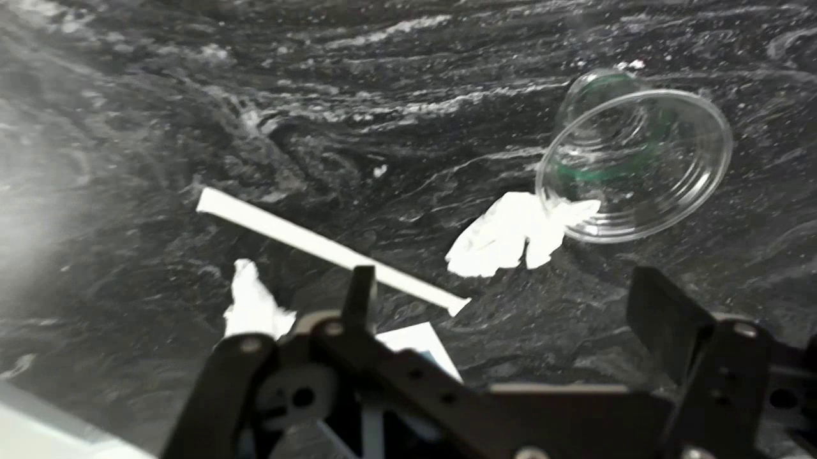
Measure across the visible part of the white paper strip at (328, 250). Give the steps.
Physical size ≈ 25.9 cm
Endpoints: (200, 197), (463, 306)
Size in the image = √((463 - 200)² + (306 - 197)²) = 285 px
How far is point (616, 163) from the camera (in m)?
0.352
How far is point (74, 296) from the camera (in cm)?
42.8
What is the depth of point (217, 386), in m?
0.094
